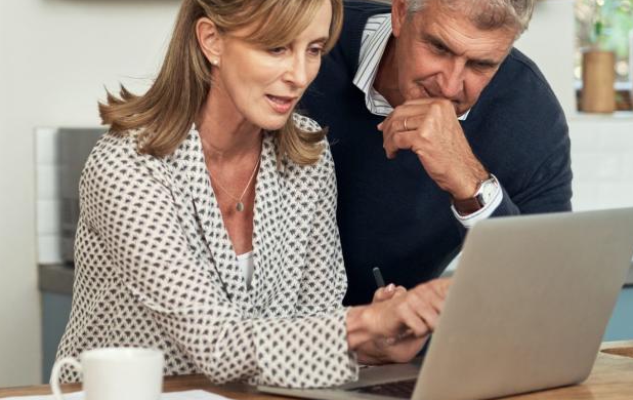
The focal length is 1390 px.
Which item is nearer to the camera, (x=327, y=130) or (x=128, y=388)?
(x=128, y=388)

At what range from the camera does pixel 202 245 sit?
6.67 ft

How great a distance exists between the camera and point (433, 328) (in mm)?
1805

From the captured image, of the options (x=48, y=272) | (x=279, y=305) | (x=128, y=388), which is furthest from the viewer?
(x=48, y=272)

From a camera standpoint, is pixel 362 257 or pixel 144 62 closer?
pixel 362 257

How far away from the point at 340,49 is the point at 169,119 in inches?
24.6

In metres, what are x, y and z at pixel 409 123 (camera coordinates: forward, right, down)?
(2.16, 0.14, -0.12)

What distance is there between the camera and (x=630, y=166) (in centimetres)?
444

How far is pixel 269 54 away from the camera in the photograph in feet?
6.63

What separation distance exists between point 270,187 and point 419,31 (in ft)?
1.19

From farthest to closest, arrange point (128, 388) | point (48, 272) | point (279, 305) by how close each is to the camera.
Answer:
point (48, 272) → point (279, 305) → point (128, 388)

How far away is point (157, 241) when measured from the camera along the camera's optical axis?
74.1 inches

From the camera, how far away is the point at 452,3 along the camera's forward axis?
7.27ft

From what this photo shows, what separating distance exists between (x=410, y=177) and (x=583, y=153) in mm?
1961

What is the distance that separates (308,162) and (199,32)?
0.91 feet

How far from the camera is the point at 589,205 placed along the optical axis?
4.36 metres

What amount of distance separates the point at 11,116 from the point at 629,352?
1970 mm

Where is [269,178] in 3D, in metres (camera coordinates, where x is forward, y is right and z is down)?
(2.16, -0.07, -0.03)

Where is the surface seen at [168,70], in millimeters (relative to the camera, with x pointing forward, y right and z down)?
(2119, -225, -197)

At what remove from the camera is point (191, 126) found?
207 cm

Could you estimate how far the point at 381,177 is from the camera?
2533 millimetres

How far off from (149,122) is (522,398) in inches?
26.3

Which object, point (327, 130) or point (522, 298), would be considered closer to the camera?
point (522, 298)
